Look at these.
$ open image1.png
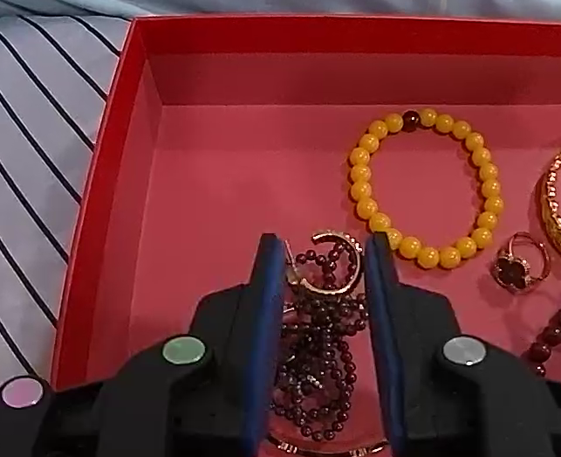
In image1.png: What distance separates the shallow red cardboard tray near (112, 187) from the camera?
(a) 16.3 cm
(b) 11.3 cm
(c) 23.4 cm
a
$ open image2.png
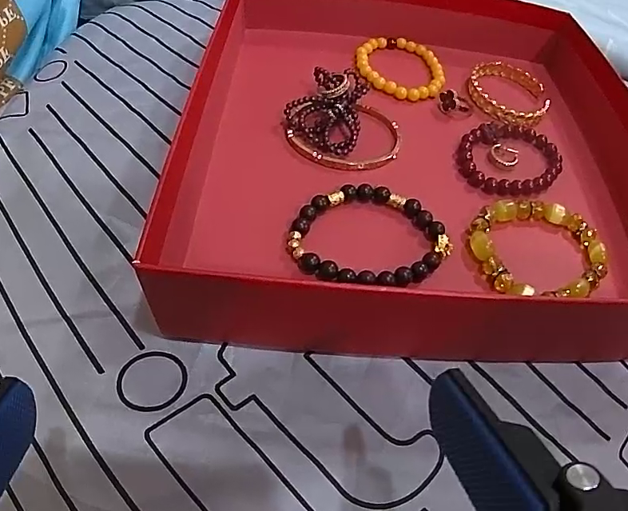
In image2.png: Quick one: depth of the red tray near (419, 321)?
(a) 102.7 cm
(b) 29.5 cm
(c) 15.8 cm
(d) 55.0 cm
c
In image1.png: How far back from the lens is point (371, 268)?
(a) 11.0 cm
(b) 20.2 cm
a
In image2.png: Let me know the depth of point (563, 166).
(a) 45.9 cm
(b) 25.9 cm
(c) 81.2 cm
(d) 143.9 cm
b
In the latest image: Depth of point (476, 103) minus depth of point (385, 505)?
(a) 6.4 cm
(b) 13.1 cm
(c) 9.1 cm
b
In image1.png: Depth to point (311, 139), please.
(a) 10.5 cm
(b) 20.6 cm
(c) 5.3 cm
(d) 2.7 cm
b
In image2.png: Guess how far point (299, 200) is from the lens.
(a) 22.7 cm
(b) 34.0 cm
a
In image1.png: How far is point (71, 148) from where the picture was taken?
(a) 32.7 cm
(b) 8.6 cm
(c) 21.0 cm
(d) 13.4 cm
c
